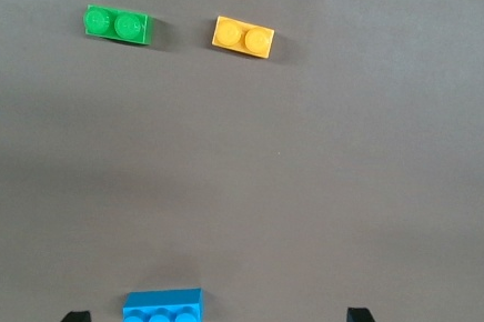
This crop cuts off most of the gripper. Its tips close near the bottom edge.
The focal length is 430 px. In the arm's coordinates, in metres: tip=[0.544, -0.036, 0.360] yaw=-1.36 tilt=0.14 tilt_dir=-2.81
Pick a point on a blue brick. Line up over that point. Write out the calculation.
Blue brick: at (163, 312)
Spot straight below the gripper: (234, 137)
Gap right in the image ≈ -0.091 m
Gap up in the image ≈ -0.206 m
Image right, in the arm's axes = (cos(yaw), sin(yaw)) = (cos(-1.36), sin(-1.36)) = (0.209, -0.978)
Image up, in the arm's axes = (-sin(yaw), cos(yaw)) = (0.978, 0.209)
Move = gap right · image right + gap up · image up = -0.091 · (0.209, -0.978) + (-0.206) · (0.978, 0.209) = (-0.220, 0.046) m
Goal = tip + move = (0.544, -0.036) + (-0.220, 0.046) = (0.324, 0.010) m
Length of the move = √((-0.220)² + 0.046²) = 0.225 m
Lined up before moving (within 0.02 m)? 0.225 ≥ 0.02, so no
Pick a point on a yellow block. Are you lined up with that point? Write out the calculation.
Yellow block: at (243, 34)
Spot straight below the gripper: (234, 137)
Gap right in the image ≈ 0.015 m
Gap up in the image ≈ 0.117 m
Image right, in the arm's axes = (cos(yaw), sin(yaw)) = (cos(-1.36), sin(-1.36)) = (0.209, -0.978)
Image up, in the arm's axes = (-sin(yaw), cos(yaw)) = (0.978, 0.209)
Move = gap right · image right + gap up · image up = 0.015 · (0.209, -0.978) + 0.117 · (0.978, 0.209) = (0.118, 0.010) m
Goal = tip + move = (0.544, -0.036) + (0.118, 0.010) = (0.662, -0.026) m
Length of the move = √(0.118² + 0.010²) = 0.118 m
Lined up (within 0.02 m)? 0.118 ≥ 0.02, so no
